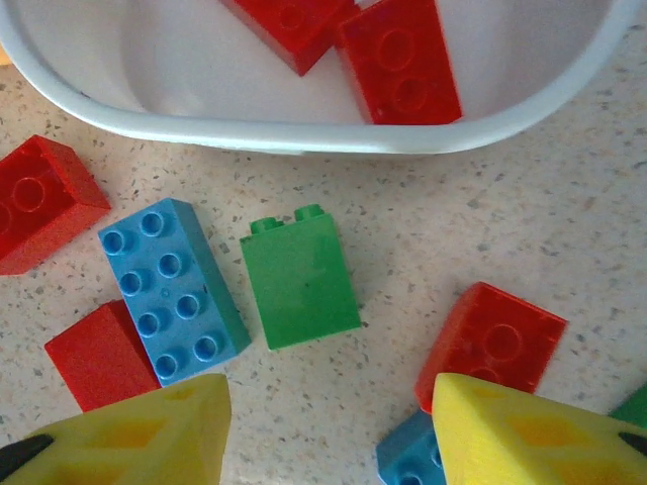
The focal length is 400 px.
Suppose a grasp at the current spot misses the blue brick at x=172, y=288. Seen from the camera, which side of the blue brick at x=172, y=288 did the empty grasp land on, left or right? Right.
Consider two statements: the green brick at x=301, y=278 is to the right of the blue brick at x=172, y=288, and the green brick at x=301, y=278 is to the left of the blue brick at x=172, y=288. Which statement fails, the first claim or the second claim? The second claim.
